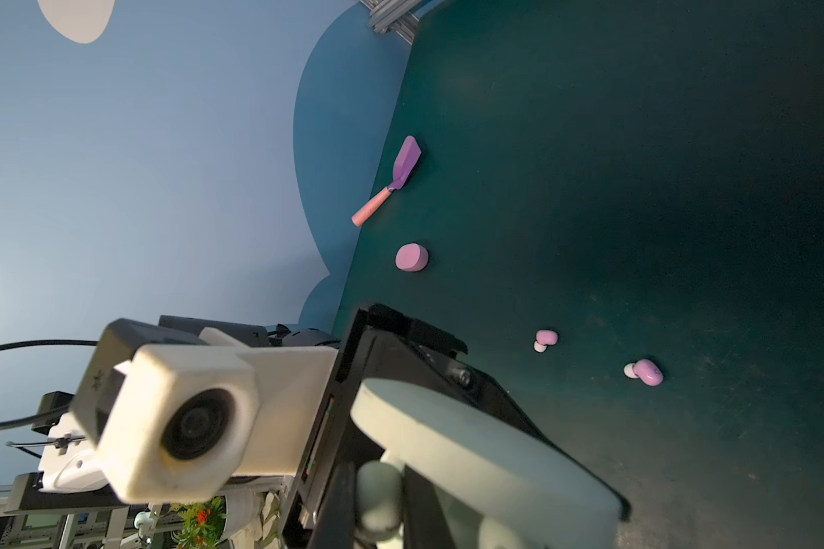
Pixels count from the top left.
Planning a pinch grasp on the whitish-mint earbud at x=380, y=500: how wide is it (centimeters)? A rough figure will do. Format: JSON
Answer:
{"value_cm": 1}
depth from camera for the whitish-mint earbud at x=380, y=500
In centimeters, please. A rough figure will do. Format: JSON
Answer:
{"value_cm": 8}
